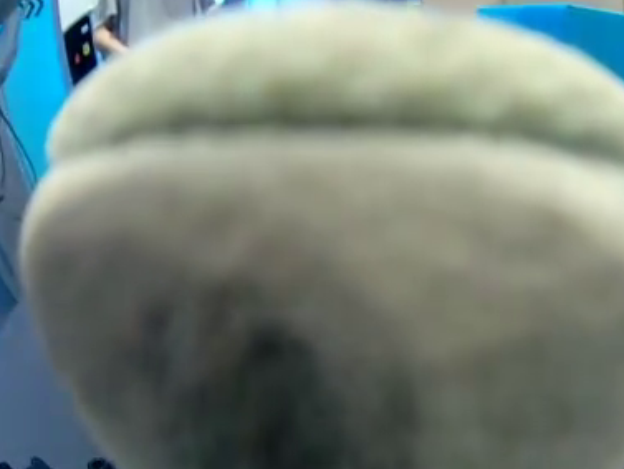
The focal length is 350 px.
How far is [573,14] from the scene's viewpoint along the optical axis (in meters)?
0.231

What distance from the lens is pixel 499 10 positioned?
1.364ft

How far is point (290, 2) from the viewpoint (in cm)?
160.2

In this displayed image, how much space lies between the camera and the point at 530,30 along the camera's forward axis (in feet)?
1.079

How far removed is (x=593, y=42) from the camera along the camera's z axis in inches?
9.41

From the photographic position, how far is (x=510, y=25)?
1.272ft
